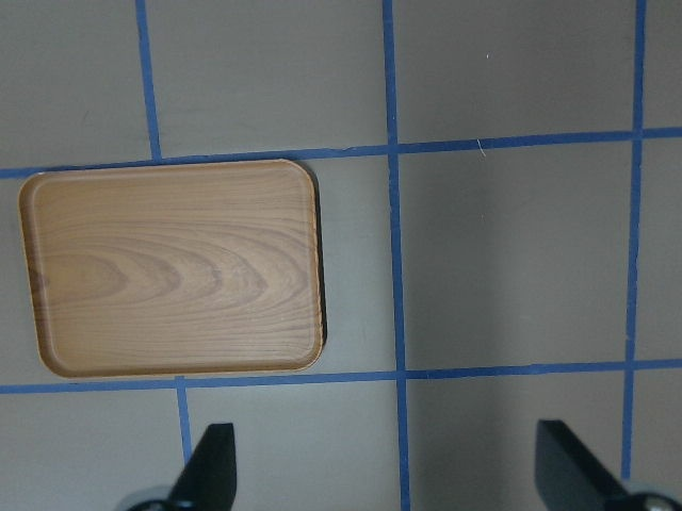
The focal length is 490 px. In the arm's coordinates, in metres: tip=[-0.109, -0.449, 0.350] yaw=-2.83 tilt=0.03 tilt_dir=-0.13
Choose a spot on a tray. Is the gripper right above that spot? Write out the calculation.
Tray: at (181, 268)
Going straight down, the gripper lands at: (368, 277)
Error right in the picture ≈ -0.199 m
Error up in the picture ≈ 0.013 m
Picture right, in the arm's axes = (cos(yaw), sin(yaw)) = (cos(-2.83), sin(-2.83)) = (-0.952, -0.307)
Picture up, in the arm's axes = (-sin(yaw), cos(yaw)) = (0.307, -0.952)
Move = error right × picture right + error up × picture up = -0.199 × (-0.952, -0.307) + 0.013 × (0.307, -0.952) = (0.193, 0.049) m
Target = tip + move = (-0.109, -0.449) + (0.193, 0.049) = (0.084, -0.400) m
Distance to move = √(0.193² + 0.049²) = 0.199 m
Lined up (within 0.02 m)? 0.199 ≥ 0.02, so no
